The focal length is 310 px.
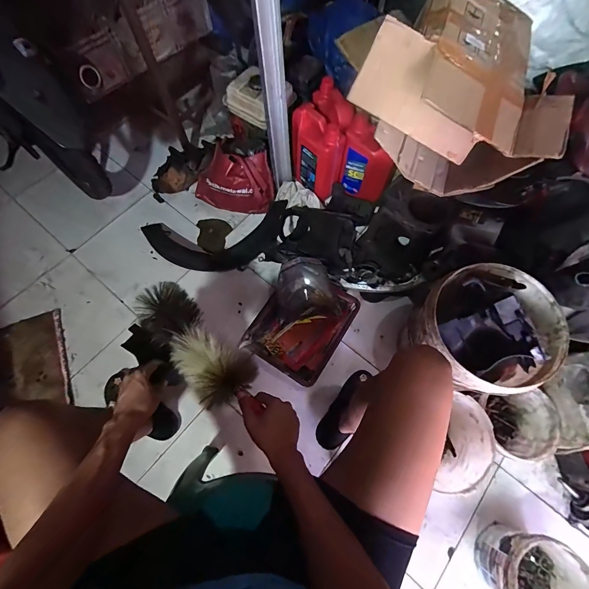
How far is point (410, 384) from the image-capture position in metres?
0.505

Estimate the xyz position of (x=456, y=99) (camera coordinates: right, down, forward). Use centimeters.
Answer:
(33.9, -40.8, 65.1)

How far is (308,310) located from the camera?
3.540 ft

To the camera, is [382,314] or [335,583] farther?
[382,314]

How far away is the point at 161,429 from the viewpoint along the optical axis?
983mm

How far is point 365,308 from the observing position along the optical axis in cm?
116.9

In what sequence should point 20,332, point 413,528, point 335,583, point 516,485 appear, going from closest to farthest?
point 335,583, point 413,528, point 516,485, point 20,332

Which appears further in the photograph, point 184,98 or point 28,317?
point 184,98

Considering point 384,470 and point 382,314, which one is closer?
point 384,470

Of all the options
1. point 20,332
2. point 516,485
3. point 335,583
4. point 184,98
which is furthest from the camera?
point 184,98

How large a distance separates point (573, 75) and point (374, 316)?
0.879 meters

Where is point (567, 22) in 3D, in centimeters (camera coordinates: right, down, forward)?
(78.2, -77.9, 89.2)

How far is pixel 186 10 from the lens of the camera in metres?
1.299

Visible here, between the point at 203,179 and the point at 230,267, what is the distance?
37.3cm

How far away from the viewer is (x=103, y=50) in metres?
1.169

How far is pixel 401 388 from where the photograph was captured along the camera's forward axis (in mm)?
508

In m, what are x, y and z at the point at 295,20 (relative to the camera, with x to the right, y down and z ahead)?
(0.003, -1.173, 1.333)

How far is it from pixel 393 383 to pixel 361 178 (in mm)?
920

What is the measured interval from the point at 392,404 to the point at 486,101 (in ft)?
2.188

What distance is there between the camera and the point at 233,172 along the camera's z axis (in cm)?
113.8

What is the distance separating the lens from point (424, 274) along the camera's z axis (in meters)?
1.036

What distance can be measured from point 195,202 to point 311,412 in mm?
959

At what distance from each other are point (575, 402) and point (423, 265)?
21.32 inches
